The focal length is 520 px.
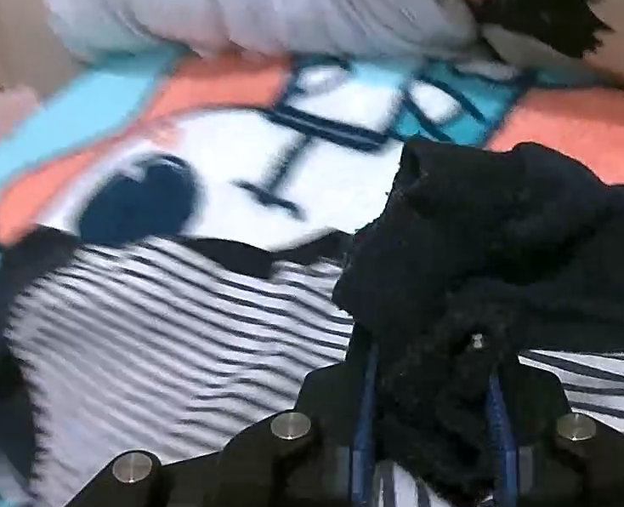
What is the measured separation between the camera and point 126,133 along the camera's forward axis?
0.369m

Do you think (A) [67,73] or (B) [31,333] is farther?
(A) [67,73]

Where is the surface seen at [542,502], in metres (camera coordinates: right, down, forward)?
(0.030, 0.037, 0.063)

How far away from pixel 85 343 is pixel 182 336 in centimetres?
3.9

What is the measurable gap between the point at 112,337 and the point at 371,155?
160 millimetres

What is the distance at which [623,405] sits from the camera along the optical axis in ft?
0.349

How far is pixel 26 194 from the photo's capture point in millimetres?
352

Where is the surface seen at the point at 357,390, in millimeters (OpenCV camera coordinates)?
(7, 25, 92)

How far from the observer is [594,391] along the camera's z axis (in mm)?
111

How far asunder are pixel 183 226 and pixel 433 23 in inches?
7.38

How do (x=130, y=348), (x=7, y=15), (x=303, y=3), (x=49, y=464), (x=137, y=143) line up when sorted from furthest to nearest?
(x=7, y=15), (x=137, y=143), (x=303, y=3), (x=130, y=348), (x=49, y=464)

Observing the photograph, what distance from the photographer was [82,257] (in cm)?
20.8

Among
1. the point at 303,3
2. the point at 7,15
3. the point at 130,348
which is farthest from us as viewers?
the point at 7,15

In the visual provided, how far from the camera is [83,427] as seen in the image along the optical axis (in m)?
0.172

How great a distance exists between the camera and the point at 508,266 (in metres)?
0.113

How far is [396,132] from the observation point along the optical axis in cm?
27.7

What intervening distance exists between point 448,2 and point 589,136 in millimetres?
111

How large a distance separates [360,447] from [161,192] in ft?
0.843

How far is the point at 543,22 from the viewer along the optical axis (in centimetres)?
22.6

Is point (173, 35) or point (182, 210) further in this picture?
point (173, 35)

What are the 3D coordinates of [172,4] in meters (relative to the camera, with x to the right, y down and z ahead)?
(-0.110, -0.174, 0.343)

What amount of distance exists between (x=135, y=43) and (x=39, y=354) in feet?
1.110
